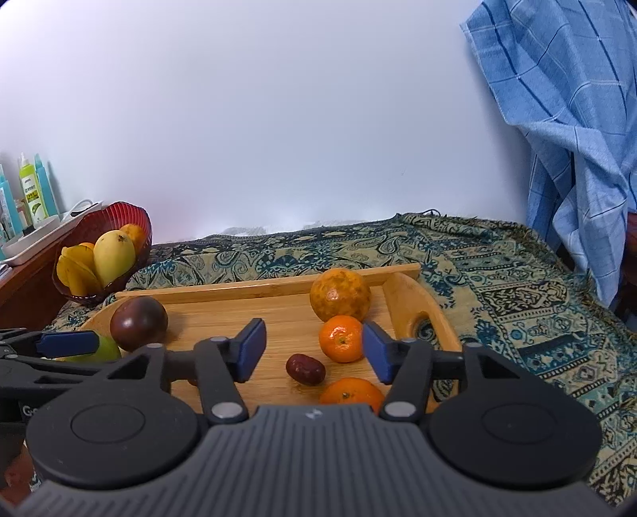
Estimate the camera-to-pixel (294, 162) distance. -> 21.4 in
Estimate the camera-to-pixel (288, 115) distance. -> 19.9 in
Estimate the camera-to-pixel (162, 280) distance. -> 15.3 in
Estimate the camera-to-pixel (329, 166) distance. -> 21.5 in
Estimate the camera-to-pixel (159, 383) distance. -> 2.5 in
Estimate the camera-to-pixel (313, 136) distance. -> 20.5 in
